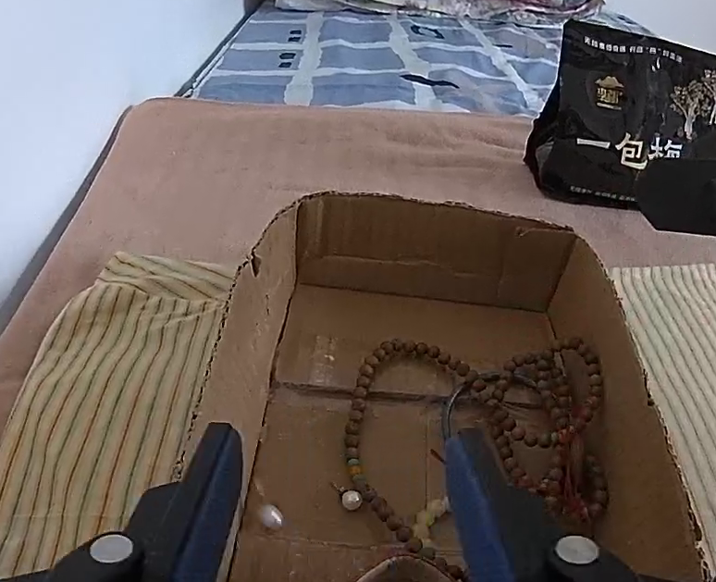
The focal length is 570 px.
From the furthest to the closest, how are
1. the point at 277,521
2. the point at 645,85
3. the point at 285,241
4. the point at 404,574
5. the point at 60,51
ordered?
the point at 645,85 > the point at 60,51 > the point at 285,241 > the point at 277,521 > the point at 404,574

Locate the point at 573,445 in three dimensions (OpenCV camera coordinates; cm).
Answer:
(9.6, 6.8, 23.5)

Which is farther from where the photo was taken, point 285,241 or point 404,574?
point 285,241

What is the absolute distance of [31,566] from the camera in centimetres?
19.2

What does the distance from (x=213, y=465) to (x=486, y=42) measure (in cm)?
97.2

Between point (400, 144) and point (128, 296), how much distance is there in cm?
30.2

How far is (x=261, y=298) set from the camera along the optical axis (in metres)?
0.270

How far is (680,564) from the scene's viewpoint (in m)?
0.160

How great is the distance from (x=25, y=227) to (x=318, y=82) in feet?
1.449

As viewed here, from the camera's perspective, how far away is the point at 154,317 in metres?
0.311

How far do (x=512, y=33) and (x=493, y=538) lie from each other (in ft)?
3.553

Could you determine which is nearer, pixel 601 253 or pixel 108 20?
pixel 601 253

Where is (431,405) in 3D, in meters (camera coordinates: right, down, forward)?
(0.036, 0.056, 0.272)

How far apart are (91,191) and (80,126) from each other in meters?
0.062

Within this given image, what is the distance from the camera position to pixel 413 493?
0.235 metres

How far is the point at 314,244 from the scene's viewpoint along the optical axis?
32.1 cm

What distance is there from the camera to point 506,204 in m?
0.448

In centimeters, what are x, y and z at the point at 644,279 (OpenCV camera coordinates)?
(20.7, -0.8, 37.5)

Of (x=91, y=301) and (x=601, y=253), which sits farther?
(x=601, y=253)

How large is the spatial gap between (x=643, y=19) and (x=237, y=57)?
1362mm

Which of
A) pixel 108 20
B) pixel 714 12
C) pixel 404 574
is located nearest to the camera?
pixel 404 574

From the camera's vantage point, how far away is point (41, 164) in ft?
1.205

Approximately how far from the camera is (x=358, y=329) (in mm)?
308
